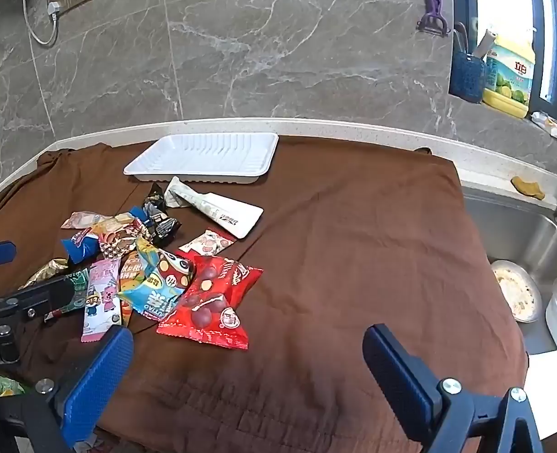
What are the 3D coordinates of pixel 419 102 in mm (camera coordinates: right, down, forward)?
(306, -265, 499)

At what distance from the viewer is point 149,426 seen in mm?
166

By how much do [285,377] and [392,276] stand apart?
17.5 centimetres

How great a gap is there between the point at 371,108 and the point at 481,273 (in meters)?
0.387

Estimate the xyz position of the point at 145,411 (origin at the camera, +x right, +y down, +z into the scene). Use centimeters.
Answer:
(-10.8, 15.5, 17.6)

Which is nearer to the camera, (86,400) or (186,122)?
(86,400)

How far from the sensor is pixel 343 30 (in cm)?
43.7

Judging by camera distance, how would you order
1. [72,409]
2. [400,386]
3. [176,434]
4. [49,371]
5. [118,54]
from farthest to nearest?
[118,54]
[49,371]
[176,434]
[400,386]
[72,409]

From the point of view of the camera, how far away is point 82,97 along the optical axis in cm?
55.8

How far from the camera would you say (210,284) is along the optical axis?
24.7 cm

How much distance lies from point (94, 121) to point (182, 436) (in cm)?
76.6

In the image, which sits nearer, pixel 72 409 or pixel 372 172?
pixel 72 409

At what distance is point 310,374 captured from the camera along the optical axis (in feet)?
0.751

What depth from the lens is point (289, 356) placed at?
241mm

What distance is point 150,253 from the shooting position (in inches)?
10.26

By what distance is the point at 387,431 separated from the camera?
0.552 ft

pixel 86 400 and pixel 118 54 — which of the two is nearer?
pixel 86 400

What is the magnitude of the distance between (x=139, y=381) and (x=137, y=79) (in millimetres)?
630

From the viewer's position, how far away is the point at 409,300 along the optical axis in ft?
0.948

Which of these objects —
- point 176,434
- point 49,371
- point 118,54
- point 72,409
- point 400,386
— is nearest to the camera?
point 72,409

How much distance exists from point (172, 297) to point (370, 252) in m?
0.239

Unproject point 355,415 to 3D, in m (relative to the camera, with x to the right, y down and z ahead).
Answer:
(0.067, 0.151, 0.183)

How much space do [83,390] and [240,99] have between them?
59.6 centimetres
